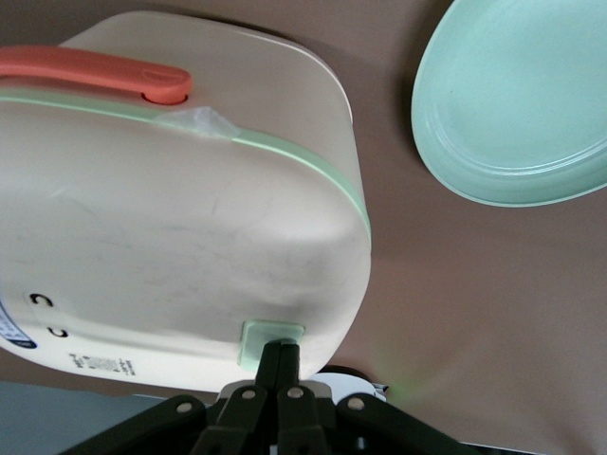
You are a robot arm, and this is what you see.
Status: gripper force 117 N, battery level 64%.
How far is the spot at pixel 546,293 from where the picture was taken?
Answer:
around 0.418m
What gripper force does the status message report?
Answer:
The reported gripper force is 117 N.
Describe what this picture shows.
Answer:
A black gripper is reaching toward a cream-coloured container with a red handle and pale green trim, with a mint green plate nearby on a brownish surface.
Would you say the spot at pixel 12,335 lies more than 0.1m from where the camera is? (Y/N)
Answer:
Y
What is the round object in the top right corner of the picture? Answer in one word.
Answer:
Plate
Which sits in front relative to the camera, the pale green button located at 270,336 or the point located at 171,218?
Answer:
the point located at 171,218
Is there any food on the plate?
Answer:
No, the part of the plate in view is empty.
